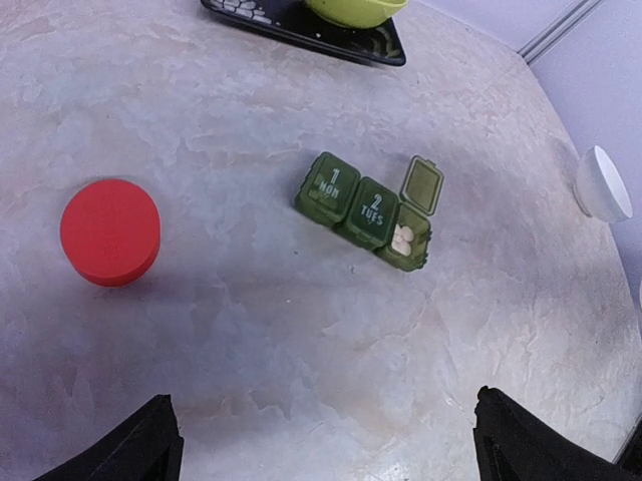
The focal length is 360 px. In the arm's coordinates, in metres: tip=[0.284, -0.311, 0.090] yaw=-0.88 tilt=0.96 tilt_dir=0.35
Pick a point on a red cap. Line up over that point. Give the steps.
Red cap: at (110, 224)
Spot straight below the gripper: (254, 406)
Offset right in the image ≈ -0.081 m
Offset up in the image ≈ 0.076 m
Image right, in the arm's axes = (cos(yaw), sin(yaw)) = (cos(-0.88), sin(-0.88)) = (0.637, -0.771)
Image up, in the arm's axes = (-sin(yaw), cos(yaw)) = (0.771, 0.637)
Move = offset right · image right + offset up · image up = -0.081 · (0.637, -0.771) + 0.076 · (0.771, 0.637) = (0.007, 0.111) m
New position = tip + move = (0.284, -0.311) + (0.007, 0.111) = (0.291, -0.200) m
Distance to move = √(0.007² + 0.111²) = 0.111 m
Already lined up (within 0.02 m)? 0.111 ≥ 0.02, so no
